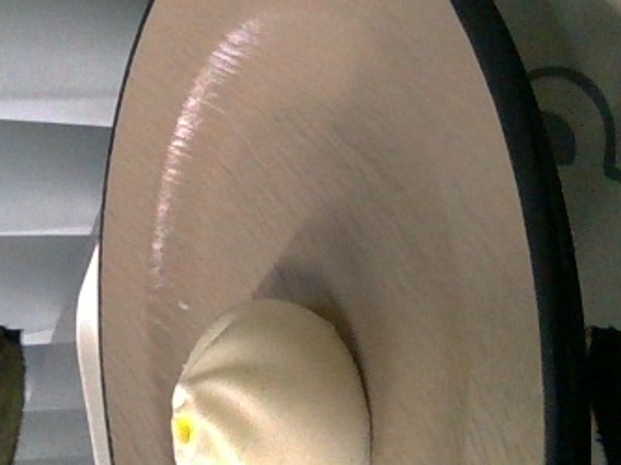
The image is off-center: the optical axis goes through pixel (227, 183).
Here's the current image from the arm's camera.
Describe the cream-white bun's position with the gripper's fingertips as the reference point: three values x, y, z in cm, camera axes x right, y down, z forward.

(0.2, 3.0, 6.1)

